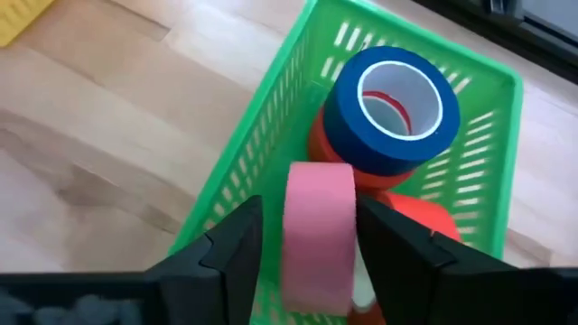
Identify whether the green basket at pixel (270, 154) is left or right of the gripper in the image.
Left
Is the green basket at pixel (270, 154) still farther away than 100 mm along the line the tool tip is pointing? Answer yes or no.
No
